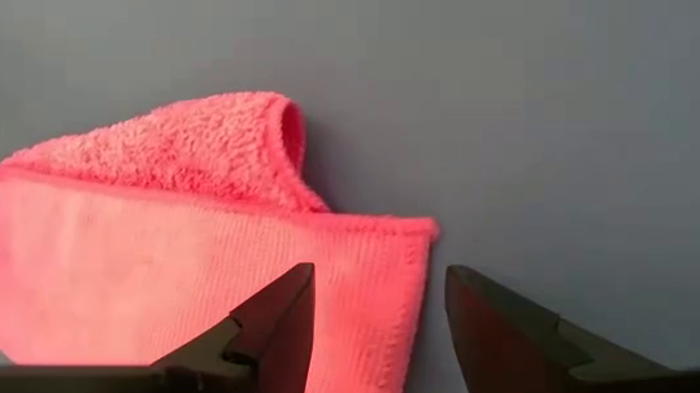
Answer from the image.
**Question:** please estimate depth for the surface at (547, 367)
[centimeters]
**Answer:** 6.1 cm

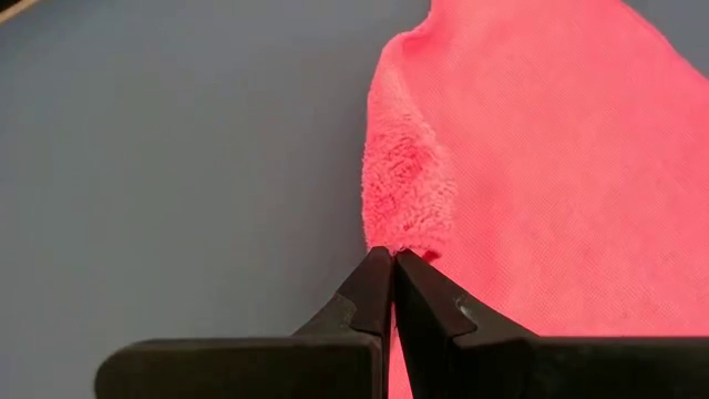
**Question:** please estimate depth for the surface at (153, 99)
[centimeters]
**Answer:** 19.8 cm

